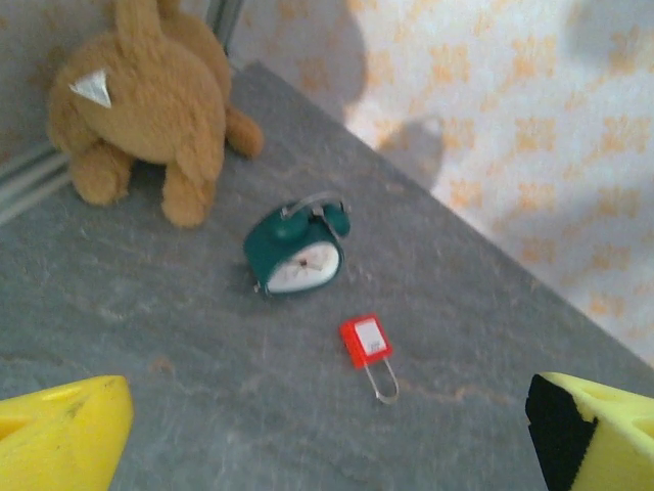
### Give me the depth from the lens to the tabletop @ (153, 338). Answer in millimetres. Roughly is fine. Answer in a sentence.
Looking through the camera, the tabletop @ (153, 338) is about 329 millimeters away.

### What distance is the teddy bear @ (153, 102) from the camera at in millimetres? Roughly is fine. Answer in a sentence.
The distance from the camera to the teddy bear @ (153, 102) comes out to 291 millimeters.

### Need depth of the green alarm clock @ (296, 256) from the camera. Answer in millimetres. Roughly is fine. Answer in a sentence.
From where the picture was taken, the green alarm clock @ (296, 256) is about 373 millimeters away.

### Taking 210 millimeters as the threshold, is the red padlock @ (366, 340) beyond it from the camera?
Yes.

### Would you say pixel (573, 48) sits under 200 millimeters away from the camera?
No.

